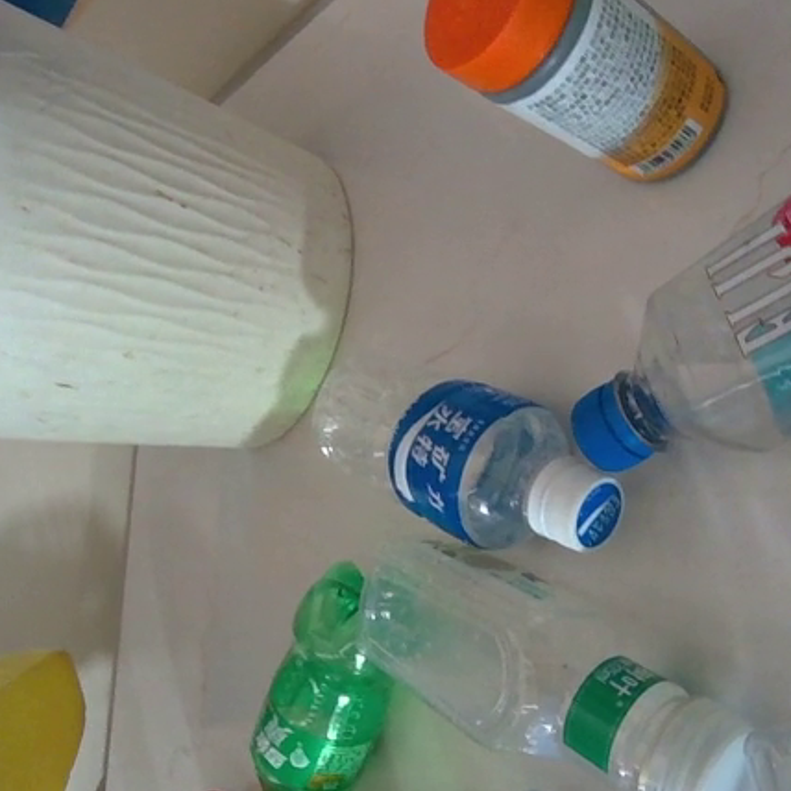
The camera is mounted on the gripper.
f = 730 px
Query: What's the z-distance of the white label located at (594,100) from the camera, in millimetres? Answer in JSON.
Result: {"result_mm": 240}
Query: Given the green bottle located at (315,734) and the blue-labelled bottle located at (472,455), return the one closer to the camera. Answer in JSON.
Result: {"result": "blue-labelled bottle"}
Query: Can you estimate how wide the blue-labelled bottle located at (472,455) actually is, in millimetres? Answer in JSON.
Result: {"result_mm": 58}
